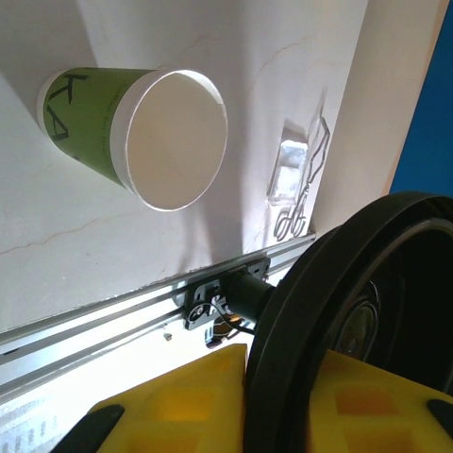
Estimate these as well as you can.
> Determine the physical width of the cup @ (108,118). [meters]
0.07 metres
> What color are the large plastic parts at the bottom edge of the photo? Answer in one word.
Yellow
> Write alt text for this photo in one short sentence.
A green and white paper cup on a pale surface, with a scissors-like metal tool nearby and black and yellow parts in the foreground.
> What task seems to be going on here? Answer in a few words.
Possibly picking up a paper cup
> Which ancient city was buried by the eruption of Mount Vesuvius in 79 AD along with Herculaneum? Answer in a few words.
Pompeii
